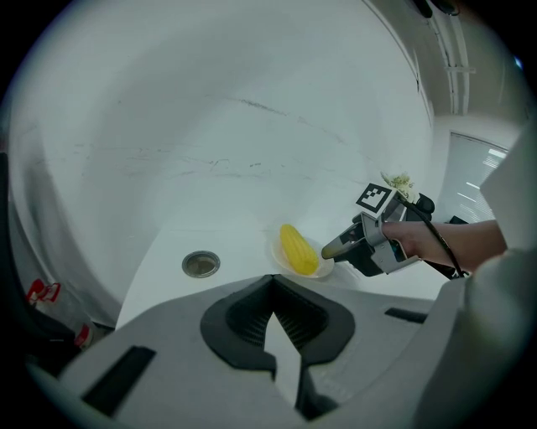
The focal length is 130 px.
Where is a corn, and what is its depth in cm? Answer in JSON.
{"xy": [303, 258], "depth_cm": 24.3}
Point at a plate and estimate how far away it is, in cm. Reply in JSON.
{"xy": [280, 256], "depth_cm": 28.1}
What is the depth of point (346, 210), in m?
0.497
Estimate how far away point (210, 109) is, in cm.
20.0
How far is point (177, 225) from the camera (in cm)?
27.3
